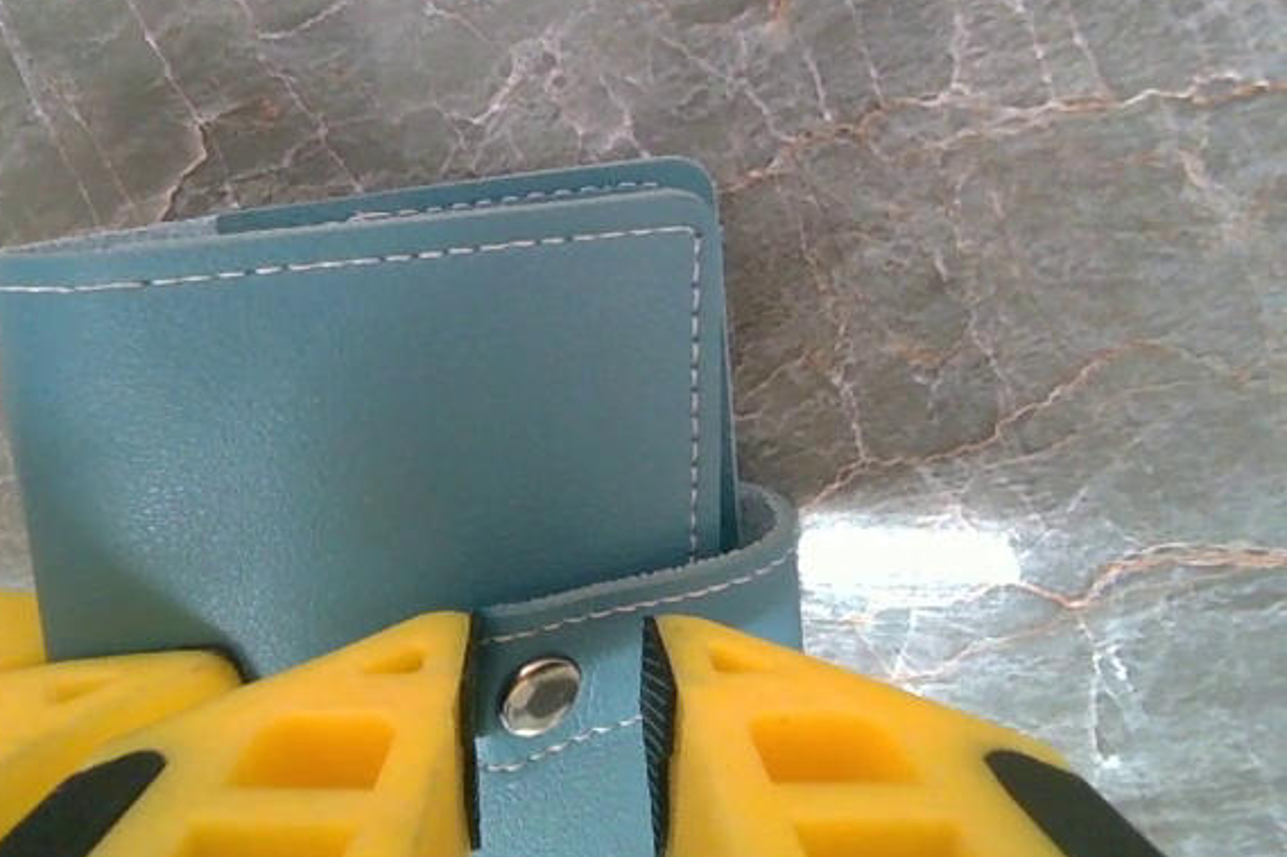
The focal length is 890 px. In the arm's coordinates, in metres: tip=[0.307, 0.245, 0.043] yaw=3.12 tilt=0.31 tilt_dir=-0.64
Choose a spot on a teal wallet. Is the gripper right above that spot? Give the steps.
Teal wallet: pixel (308, 426)
Spot straight below the gripper: (575, 655)
Gap right in the image ≈ -0.025 m
Gap up in the image ≈ 0.026 m
Image right, in the arm's axes = (cos(yaw), sin(yaw)) = (cos(3.12), sin(3.12)) = (-1.000, 0.022)
Image up, in the arm's axes = (-sin(yaw), cos(yaw)) = (-0.022, -1.000)
Move = gap right * image right + gap up * image up = -0.025 * (-1.000, 0.022) + 0.026 * (-0.022, -1.000) = (0.024, -0.027) m
Target = tip + move = (0.307, 0.245) + (0.024, -0.027) = (0.331, 0.218) m
Length of the move = sqrt(0.024^2 + (-0.027)^2) = 0.036 m
Lined up (within 0.02 m)? 0.036 >= 0.02, so no
